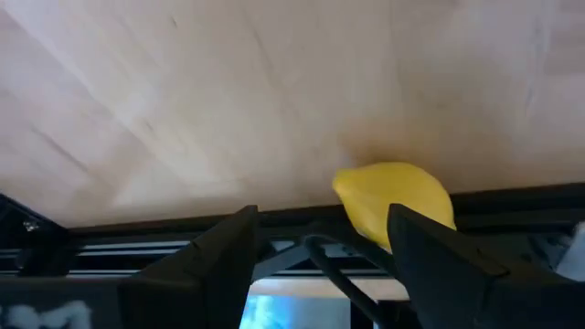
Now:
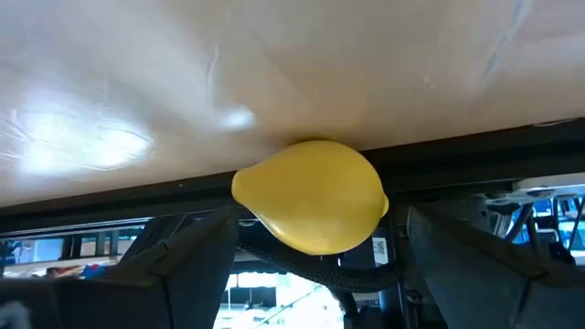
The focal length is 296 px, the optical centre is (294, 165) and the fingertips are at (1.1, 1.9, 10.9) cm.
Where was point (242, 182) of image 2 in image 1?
[343, 178]
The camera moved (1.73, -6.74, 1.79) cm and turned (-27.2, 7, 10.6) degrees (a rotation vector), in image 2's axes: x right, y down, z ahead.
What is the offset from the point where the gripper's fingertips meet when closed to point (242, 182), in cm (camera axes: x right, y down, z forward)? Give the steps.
Same point in image 1: (343, 178)
Lens distortion: small
With the camera's turn undone = (343, 178) rotated by (27.2, -7, -10.6) degrees = (297, 23)
Parallax in y = 23 - 182 = -159 px
Pixels from centre = 23 - 165 = -142 px
Depth = (focal length * move down - pixels from centre * move ahead) / parallax = (296 * (-6.74) - (-142) * 1.79) / (-159) = (-1995.04 - (-254.18)) / (-159) = -1740.86 / (-159) = 10.9 cm
Right of the camera = (x - centre x) * depth / focal length = (242 - 294) * 10.9 / 296 = -1.9 cm
Down from the camera = (y - centre y) * depth / focal length = (182 - 165) * 10.9 / 296 = 0.6 cm
Offset = (right, down, depth) - fingertips = (-1.9, 0.6, 10.9) - (1.1, 1.9, 10.9) = (-3.0, -1.3, 0.0) cm
Between the fingers? maybe
